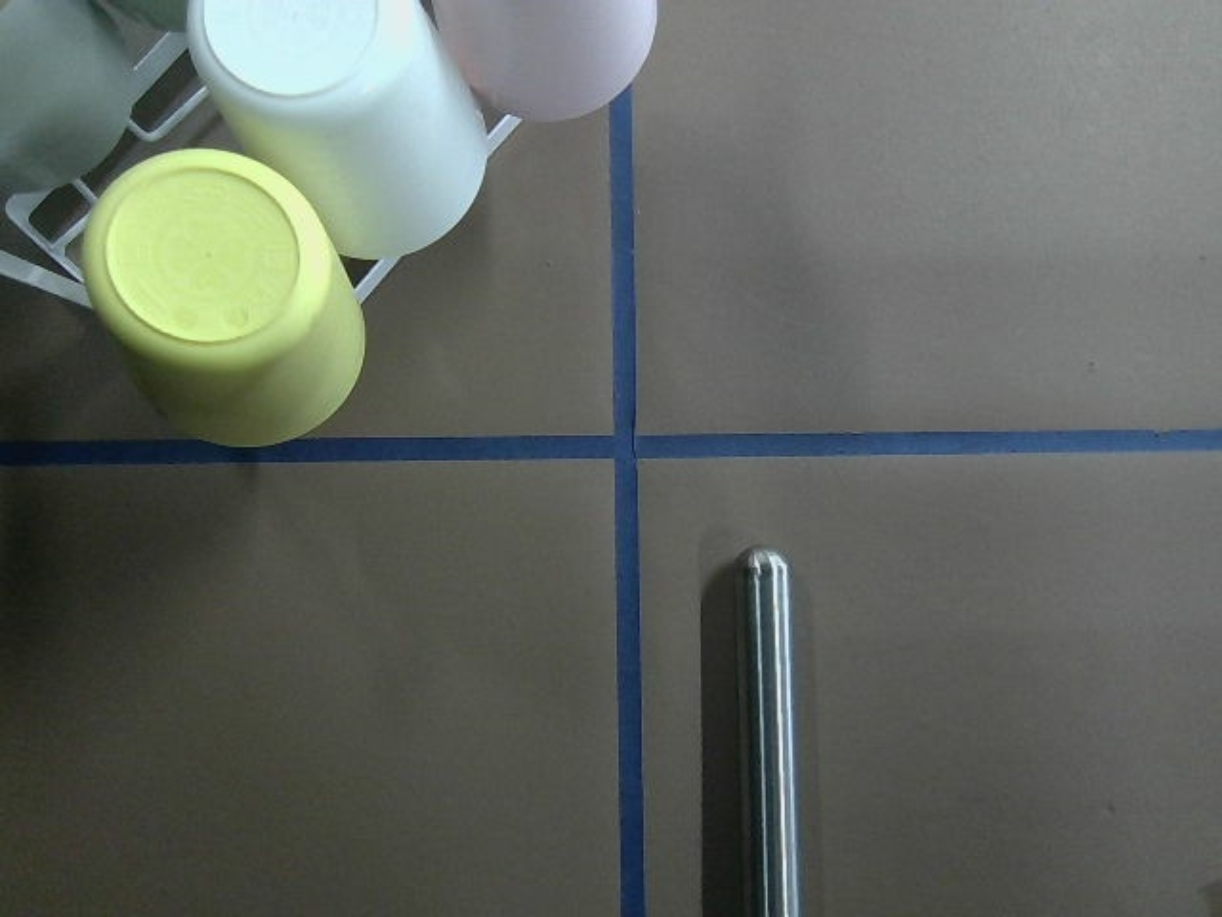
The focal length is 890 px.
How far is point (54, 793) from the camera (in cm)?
35.7
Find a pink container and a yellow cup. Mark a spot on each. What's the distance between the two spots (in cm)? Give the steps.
Pink container: at (545, 58), depth ≈ 27.1 cm
Yellow cup: at (218, 285), depth ≈ 21.7 cm
Gap in the image plane ≈ 11.0 cm
Depth gap = 27.1 − 21.7 = 5.4 cm
Straight-line distance = √(gap in the image plane² + depth gap²) = √(11.0² + 5.4²) = 12.3 cm
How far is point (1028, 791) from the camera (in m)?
0.379
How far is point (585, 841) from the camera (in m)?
0.368
